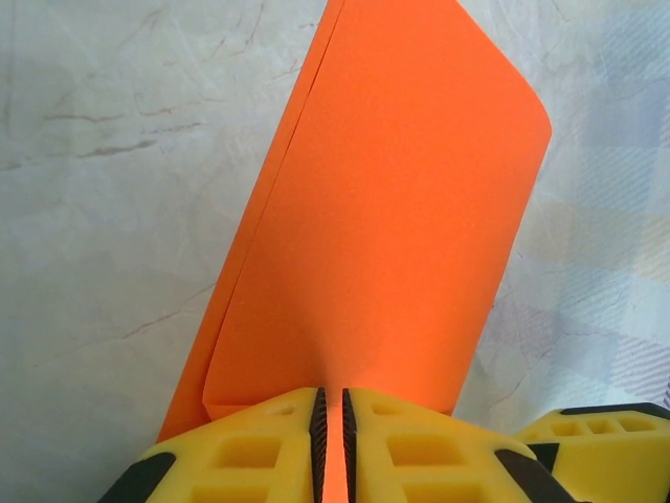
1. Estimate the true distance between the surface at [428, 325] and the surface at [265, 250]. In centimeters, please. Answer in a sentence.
From the surface at [428, 325] to the surface at [265, 250] it is 6.1cm.
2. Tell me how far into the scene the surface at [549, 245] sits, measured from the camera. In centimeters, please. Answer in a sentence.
The estimated depth of the surface at [549, 245] from the camera is 16.7cm.
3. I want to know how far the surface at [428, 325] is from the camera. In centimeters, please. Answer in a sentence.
Looking through the camera, the surface at [428, 325] is about 11.7cm away.
